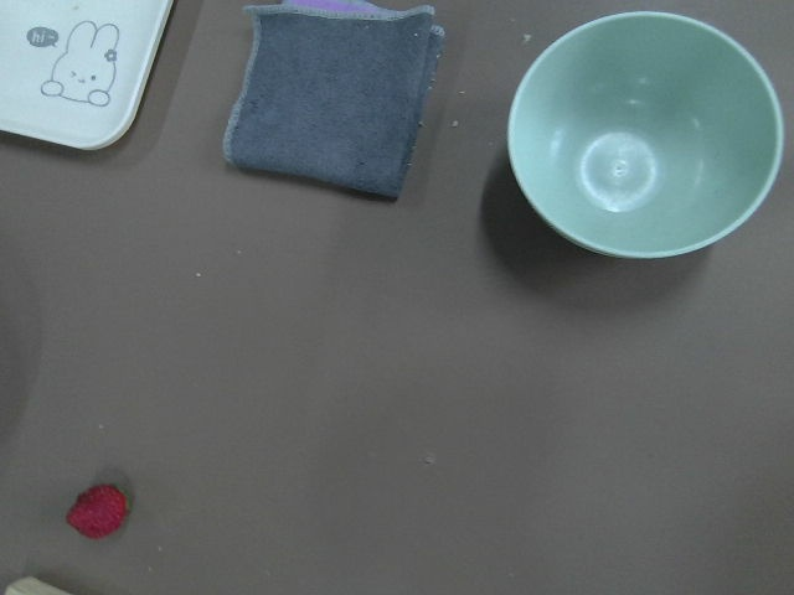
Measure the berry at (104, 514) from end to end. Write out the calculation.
True size ≈ 3.2 cm
Edges: (78, 496), (120, 525)
Size in the image = sqrt((120 - 78)^2 + (525 - 496)^2) = 51 px
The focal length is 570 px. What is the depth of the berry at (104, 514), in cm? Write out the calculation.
Depth = focal length * true size / size in the image = 570 * 3.2 / 51 = 35.8 cm
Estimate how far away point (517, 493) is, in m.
0.333
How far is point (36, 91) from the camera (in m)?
0.426
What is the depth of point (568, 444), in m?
0.332
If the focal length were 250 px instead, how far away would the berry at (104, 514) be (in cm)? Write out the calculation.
Depth = focal length * true size / size in the image = 250 * 3.2 / 51 = 15.7 cm
